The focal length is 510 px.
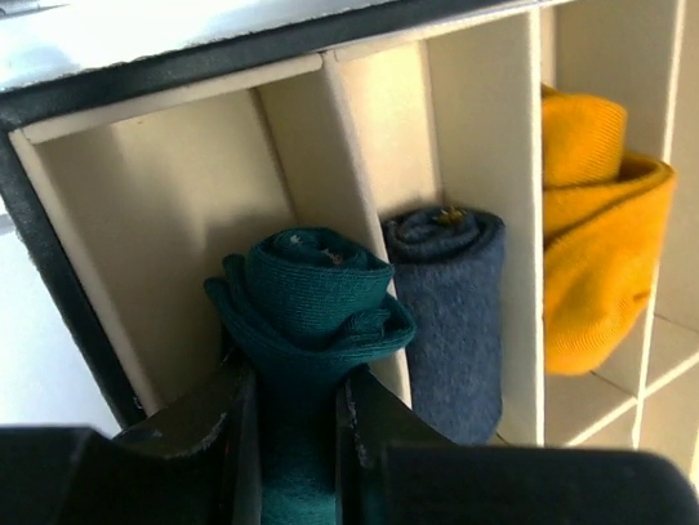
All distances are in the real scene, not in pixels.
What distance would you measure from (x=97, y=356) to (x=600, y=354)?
0.576 ft

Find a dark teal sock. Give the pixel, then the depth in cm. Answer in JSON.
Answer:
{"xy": [305, 290], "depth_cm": 11.2}

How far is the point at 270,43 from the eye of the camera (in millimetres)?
96

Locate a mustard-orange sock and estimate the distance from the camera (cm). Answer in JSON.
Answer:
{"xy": [599, 253], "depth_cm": 17.8}

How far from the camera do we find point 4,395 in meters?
0.135

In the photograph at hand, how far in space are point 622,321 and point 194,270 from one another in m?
0.156

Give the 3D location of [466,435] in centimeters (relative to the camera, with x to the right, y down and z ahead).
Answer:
(4.0, 6.0, 17.4)

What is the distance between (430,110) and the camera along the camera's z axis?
0.562 feet

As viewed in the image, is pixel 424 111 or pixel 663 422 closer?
pixel 424 111

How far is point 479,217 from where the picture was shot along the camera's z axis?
170 mm

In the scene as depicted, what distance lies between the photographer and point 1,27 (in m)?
0.117

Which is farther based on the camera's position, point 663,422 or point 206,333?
point 663,422

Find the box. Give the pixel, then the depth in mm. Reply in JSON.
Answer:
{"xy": [13, 174], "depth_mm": 82}

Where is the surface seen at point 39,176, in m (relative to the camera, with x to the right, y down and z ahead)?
(-0.053, -0.015, 0.083)

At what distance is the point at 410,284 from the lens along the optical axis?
0.499ft

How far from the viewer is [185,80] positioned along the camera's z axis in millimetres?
90

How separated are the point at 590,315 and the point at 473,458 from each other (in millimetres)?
170

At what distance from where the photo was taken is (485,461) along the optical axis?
0.033 metres

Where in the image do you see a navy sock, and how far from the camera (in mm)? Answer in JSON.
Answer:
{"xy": [453, 298], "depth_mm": 156}

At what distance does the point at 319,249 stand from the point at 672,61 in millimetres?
140

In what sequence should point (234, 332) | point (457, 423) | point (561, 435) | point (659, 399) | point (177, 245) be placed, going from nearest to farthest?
point (234, 332)
point (177, 245)
point (457, 423)
point (561, 435)
point (659, 399)
